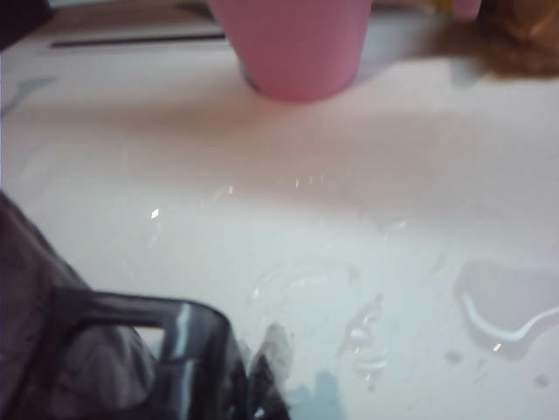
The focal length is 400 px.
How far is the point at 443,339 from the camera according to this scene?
0.157 meters

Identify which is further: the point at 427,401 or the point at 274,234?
the point at 274,234

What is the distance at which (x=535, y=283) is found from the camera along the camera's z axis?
0.536ft

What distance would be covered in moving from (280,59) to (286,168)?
0.252 feet

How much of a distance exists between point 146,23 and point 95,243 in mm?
357

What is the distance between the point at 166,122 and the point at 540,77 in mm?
264

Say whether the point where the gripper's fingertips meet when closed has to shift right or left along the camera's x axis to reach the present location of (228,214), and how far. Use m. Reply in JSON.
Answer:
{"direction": "left", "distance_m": 0.024}

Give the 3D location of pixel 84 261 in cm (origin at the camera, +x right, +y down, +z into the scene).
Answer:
(-11.7, 3.1, 23.3)

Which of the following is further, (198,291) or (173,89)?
(173,89)

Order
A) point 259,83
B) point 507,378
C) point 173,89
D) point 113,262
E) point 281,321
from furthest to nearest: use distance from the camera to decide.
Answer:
point 173,89 > point 259,83 > point 113,262 > point 281,321 > point 507,378

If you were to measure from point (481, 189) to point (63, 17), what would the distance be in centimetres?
65.4

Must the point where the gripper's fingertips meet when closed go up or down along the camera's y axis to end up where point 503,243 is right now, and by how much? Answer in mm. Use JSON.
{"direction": "up", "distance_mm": 22}

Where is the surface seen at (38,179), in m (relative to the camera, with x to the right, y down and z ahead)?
(-0.188, -0.022, 0.305)

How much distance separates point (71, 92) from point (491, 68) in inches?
14.94

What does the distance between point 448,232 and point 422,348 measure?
0.059 meters

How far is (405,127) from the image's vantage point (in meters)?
0.247

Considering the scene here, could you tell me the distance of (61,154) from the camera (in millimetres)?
323

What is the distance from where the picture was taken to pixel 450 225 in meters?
0.191

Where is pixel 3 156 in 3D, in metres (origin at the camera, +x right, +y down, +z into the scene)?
(-0.242, -0.045, 0.344)

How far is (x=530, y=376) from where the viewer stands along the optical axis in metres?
0.142

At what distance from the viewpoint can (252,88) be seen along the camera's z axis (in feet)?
1.059

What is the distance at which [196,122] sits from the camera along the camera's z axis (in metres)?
0.308

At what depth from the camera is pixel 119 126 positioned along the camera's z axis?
0.332 m

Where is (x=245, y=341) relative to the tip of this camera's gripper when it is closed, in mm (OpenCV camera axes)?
(-8, 22, 80)

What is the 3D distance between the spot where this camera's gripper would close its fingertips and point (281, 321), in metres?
0.084

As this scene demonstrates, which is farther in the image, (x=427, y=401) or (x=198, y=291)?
(x=198, y=291)

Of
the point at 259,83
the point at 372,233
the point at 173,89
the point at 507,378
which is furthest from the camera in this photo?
the point at 173,89
